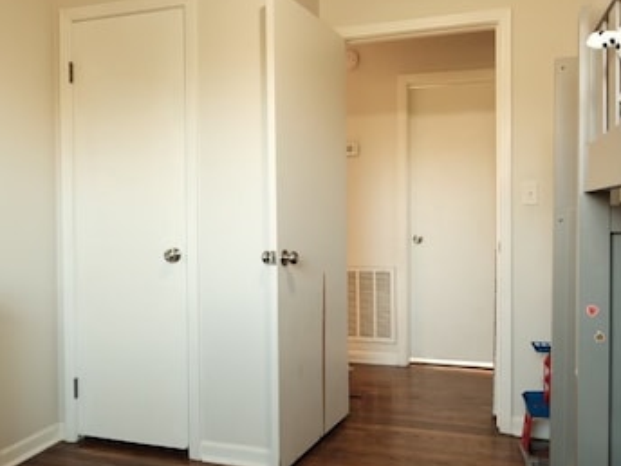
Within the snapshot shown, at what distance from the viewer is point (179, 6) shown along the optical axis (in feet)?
8.12

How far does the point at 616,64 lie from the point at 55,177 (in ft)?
7.68

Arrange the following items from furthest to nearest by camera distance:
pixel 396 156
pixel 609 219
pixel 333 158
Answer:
pixel 396 156
pixel 333 158
pixel 609 219

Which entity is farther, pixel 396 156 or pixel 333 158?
pixel 396 156

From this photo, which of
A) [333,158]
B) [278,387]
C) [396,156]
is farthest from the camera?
[396,156]

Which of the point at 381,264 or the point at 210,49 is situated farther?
the point at 381,264

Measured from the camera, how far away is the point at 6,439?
2383mm

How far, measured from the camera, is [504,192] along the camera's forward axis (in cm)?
283

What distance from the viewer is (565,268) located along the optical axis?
6.08 feet

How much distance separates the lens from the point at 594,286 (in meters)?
1.39

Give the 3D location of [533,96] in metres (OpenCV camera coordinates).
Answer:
(1.07, -0.66, 2.79)

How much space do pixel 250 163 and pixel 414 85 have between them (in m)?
2.00

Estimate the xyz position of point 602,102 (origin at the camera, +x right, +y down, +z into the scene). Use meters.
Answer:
(0.70, -0.32, 1.40)

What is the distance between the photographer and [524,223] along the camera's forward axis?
282cm

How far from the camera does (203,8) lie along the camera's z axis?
2.46m

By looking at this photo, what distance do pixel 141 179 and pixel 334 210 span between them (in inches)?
36.6

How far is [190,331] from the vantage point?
2501 millimetres

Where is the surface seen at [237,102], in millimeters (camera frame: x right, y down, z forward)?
(-317, -559, 2419)

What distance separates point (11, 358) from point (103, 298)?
45 cm

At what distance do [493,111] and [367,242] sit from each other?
1.24 m

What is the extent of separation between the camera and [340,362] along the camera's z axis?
9.51ft

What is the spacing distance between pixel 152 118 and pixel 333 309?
1239 mm

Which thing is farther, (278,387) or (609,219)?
(278,387)
